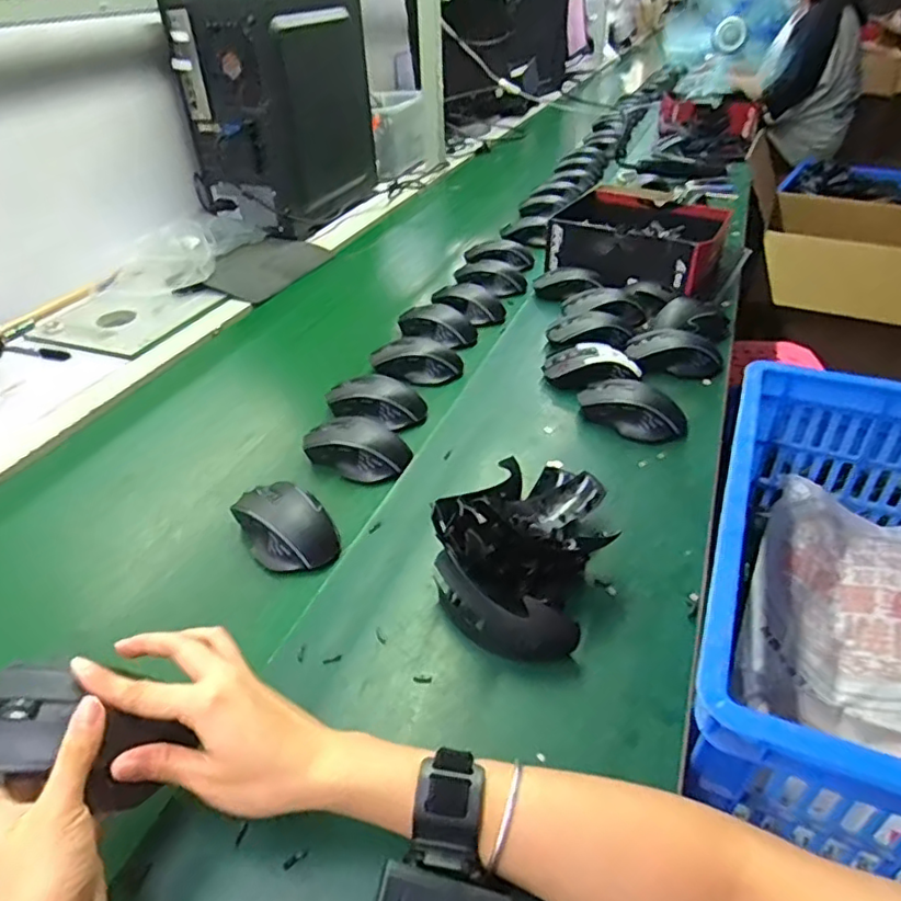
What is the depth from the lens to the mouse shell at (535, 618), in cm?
49.3
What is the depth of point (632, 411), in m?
0.698
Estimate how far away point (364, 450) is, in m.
0.667
